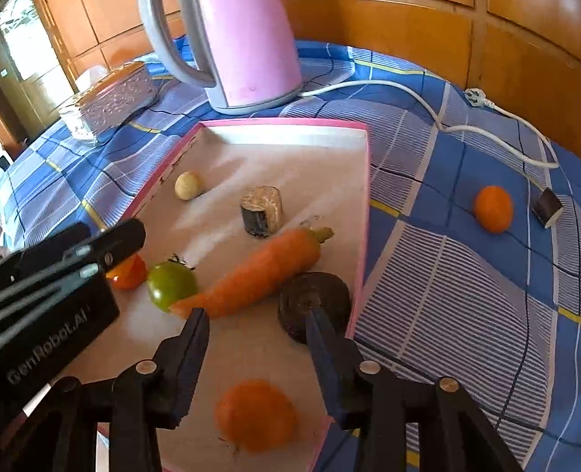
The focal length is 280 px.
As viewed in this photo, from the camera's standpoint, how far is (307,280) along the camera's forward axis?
158 millimetres

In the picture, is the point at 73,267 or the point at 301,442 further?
the point at 301,442

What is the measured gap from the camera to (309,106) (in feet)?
1.03

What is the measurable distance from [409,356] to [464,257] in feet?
0.30

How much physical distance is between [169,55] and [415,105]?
32.3 centimetres

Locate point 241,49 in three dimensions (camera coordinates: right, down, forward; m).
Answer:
(-0.052, -0.224, 0.275)

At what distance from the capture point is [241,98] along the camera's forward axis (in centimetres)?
32.4

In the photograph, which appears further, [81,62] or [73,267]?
[81,62]

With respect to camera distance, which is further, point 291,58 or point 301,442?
point 291,58

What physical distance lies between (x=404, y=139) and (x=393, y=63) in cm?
21.1

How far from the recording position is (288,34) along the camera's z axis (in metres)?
0.29

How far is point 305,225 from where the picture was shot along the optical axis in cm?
21.2

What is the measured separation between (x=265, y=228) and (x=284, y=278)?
0.161 feet

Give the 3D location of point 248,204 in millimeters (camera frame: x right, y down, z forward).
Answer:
(-30, -23, 197)

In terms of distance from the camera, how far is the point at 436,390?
2.58 inches

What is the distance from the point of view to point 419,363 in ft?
0.47

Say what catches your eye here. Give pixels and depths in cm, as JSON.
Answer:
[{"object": "blue checked cloth", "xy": [466, 286], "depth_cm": 17.3}]

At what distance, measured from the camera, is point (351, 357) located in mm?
84
